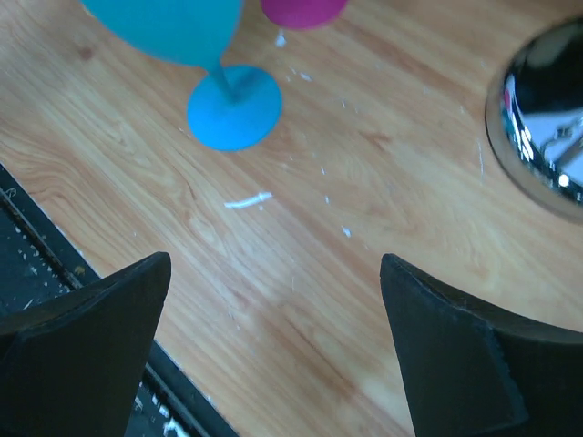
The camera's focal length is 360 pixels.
> Let me check the distance from the point at <546, 110> to the point at <235, 180>.
A: 5 cm
B: 10 cm
C: 21 cm
D: 2 cm
C
> Please determine whether the point at <172, 73> is closer to the camera than the point at <80, 399>.
A: No
B: Yes
A
> Judging from the image, how far is the point at <36, 362> from the point at <514, 422>?
A: 10 cm
B: 15 cm
C: 22 cm
A
> I need the actual distance from the point at <80, 399> to the point at <169, 270>, not the on-screen one.
A: 3 cm
B: 7 cm
C: 15 cm
D: 34 cm
B
